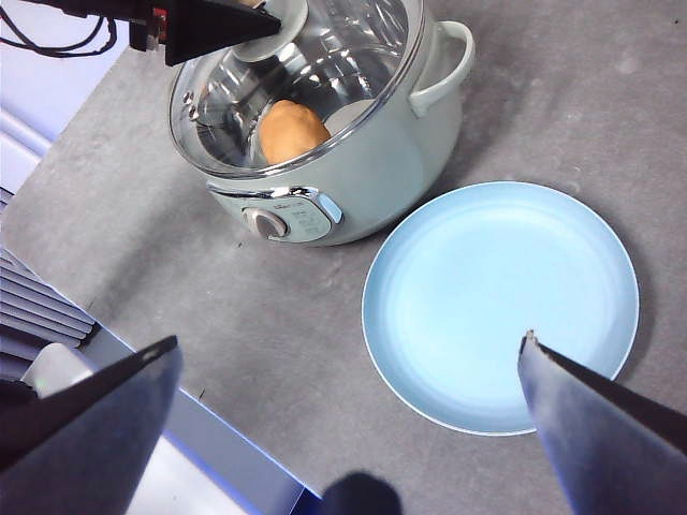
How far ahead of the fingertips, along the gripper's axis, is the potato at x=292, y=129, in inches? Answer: 12.2
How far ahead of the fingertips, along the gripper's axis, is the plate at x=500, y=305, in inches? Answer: 8.9
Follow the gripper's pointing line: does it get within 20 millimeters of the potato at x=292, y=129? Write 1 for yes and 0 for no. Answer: 0
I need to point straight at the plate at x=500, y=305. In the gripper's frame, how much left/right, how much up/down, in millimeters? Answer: right 118, down 102
